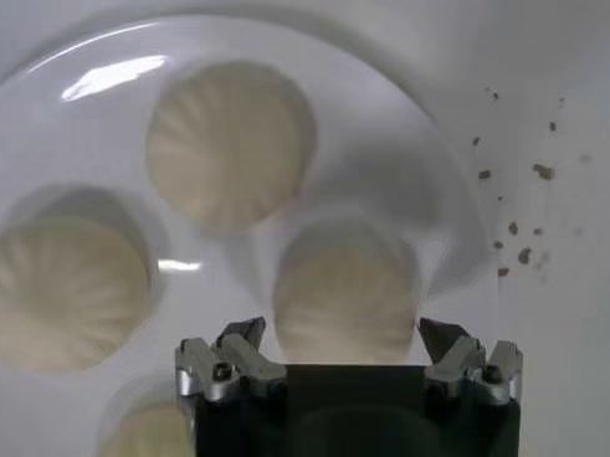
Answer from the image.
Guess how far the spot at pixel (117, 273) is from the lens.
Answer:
The spot at pixel (117, 273) sits about 22.0 cm away.
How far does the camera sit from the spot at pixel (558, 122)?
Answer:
24.8 cm, roughly.
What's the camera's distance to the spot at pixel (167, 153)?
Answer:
I'd estimate 22.3 cm.
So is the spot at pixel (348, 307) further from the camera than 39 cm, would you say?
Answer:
No.
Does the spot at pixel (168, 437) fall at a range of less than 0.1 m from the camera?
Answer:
No.
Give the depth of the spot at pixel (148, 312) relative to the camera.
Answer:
Estimated at 23.2 cm.
